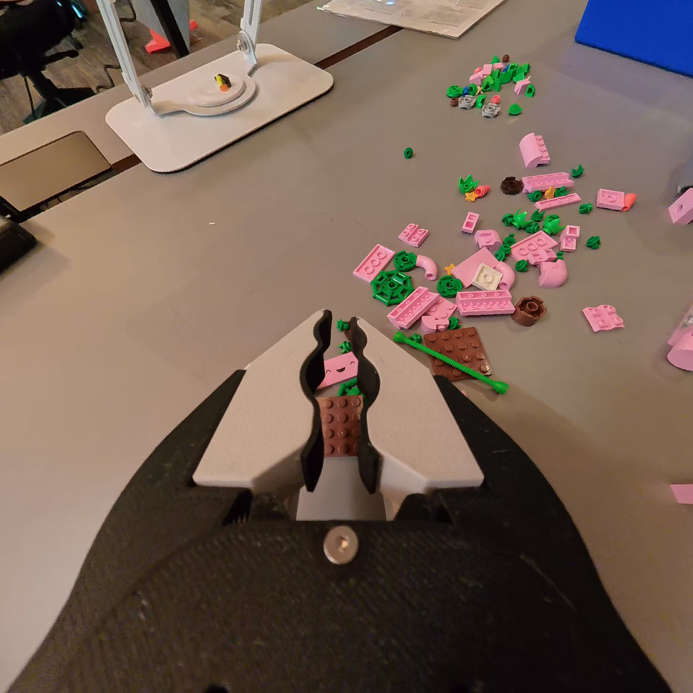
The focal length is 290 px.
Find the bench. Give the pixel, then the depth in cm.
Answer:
[187, 300], 21.2 cm

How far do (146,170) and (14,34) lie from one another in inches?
69.50

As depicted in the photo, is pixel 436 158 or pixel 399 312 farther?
pixel 436 158

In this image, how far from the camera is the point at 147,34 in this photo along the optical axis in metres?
2.207

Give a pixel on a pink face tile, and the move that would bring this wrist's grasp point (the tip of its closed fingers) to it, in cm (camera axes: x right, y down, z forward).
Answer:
(339, 369), offset (-0.4, 2.8, 2.4)

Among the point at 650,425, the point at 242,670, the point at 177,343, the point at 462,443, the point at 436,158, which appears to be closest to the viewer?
the point at 242,670

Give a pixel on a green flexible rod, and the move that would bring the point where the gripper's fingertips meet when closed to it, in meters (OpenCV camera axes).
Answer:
(450, 361), offset (0.060, 0.023, 0.015)

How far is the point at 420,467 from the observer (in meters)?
0.067

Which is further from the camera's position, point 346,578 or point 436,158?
point 436,158

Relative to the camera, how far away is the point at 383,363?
101 millimetres

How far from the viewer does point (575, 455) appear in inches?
5.87

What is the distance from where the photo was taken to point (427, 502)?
0.060 m

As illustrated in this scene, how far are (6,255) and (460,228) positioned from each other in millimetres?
361

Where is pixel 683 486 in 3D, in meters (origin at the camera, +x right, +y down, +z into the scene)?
(0.157, 0.065, 0.136)

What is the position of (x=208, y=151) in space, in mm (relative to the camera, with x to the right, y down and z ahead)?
(-135, -190, 283)

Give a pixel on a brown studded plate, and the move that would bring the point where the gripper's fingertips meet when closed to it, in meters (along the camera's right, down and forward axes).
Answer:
[340, 427], offset (-0.003, 0.058, 0.005)

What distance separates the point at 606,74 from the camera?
11.57 inches

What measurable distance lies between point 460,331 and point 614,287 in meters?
0.108

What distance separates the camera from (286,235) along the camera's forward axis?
0.232 m

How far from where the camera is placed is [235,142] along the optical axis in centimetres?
29.3

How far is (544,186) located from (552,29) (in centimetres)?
29.1
